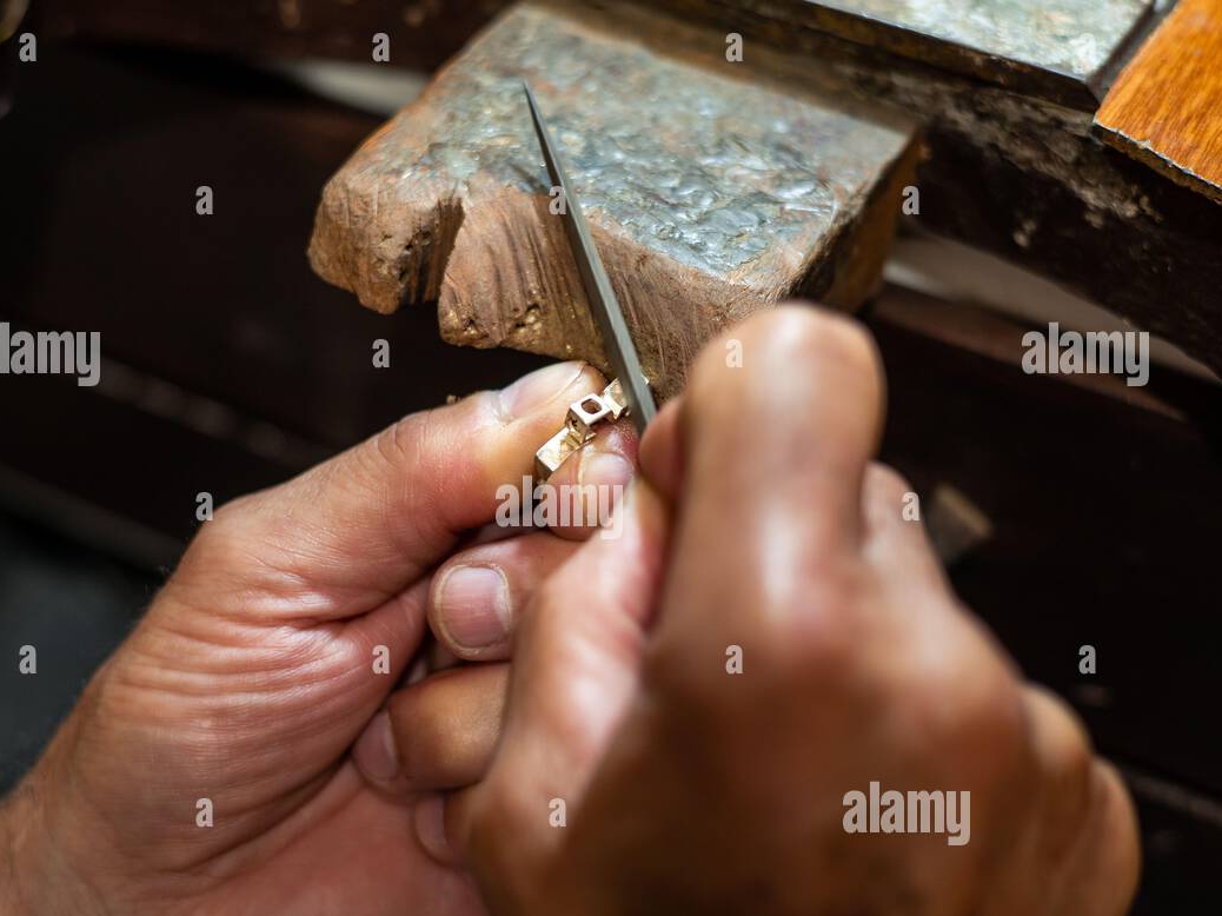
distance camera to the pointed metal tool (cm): 37.3
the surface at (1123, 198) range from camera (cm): 39.9
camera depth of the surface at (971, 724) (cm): 28.4
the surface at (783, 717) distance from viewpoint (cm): 28.1
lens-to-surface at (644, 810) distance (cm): 29.3
